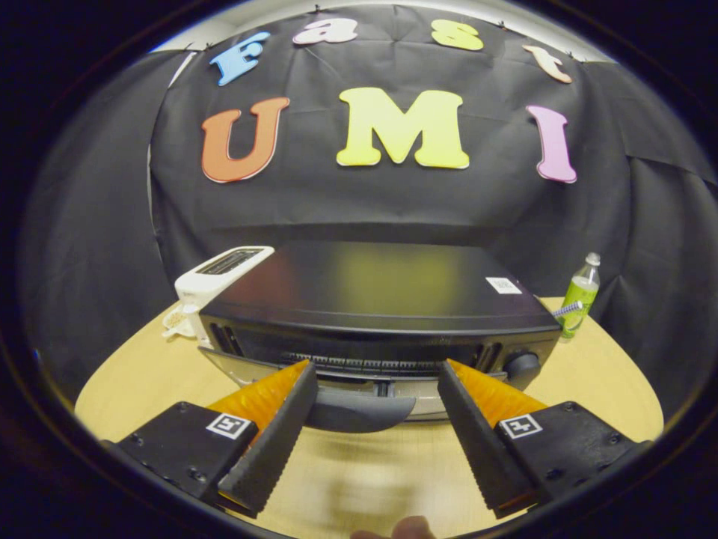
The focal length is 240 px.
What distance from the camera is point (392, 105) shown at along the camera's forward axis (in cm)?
49.9

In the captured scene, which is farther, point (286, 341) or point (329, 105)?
point (329, 105)

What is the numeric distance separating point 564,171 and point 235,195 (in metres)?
0.965

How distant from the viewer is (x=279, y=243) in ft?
1.971

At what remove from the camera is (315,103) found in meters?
0.505

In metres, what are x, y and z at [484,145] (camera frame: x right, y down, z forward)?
(0.326, -0.386, 0.496)

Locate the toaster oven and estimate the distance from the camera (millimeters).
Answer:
(377, 306), 187 millimeters

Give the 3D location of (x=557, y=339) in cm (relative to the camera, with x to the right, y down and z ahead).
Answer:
(16.6, 6.8, 14.2)

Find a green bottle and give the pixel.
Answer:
(578, 296)

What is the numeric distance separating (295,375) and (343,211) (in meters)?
0.503

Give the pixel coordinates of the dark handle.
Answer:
[358,412]

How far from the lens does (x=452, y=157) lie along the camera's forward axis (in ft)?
1.701

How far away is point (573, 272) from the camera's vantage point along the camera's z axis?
553 millimetres

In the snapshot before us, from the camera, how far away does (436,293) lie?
20.3 cm

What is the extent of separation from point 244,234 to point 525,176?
79.5 cm

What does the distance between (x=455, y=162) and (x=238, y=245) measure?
63.1 centimetres

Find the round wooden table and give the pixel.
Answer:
[590,388]

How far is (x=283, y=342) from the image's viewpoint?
180 mm

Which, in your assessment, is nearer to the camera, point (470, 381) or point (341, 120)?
point (470, 381)

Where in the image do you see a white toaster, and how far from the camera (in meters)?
[220, 277], 0.320 meters

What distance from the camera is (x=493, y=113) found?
1.507ft

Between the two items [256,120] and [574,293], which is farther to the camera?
[256,120]
